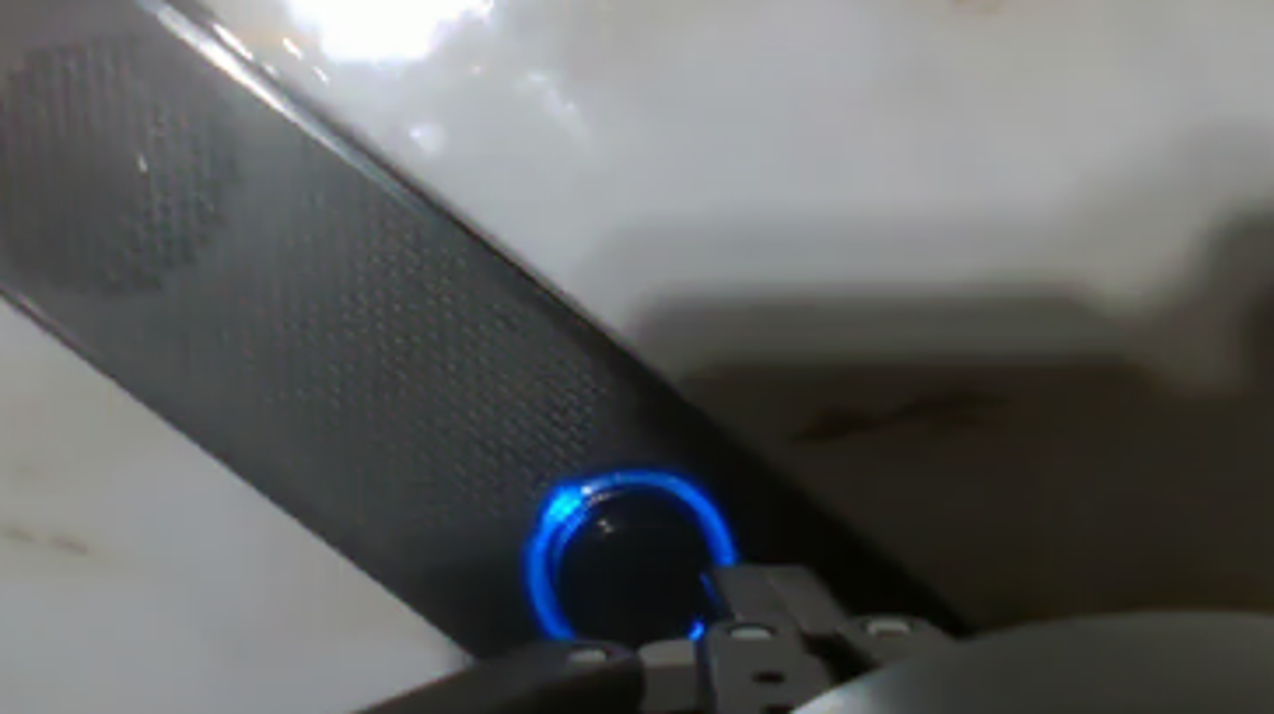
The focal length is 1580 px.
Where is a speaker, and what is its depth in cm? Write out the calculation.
Location: (54, 120)
Edge pixels: (278, 503), (480, 235)
Size in the image = sqrt((480 - 278)^2 + (503 - 235)^2) = 336 px
True size ≈ 5.9 cm
Distance from the camera = focal length * true size / size in the image = 1580 * 5.9 / 336 = 27.7 cm
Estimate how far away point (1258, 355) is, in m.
0.327
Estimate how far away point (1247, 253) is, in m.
0.325
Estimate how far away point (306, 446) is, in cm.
27.8
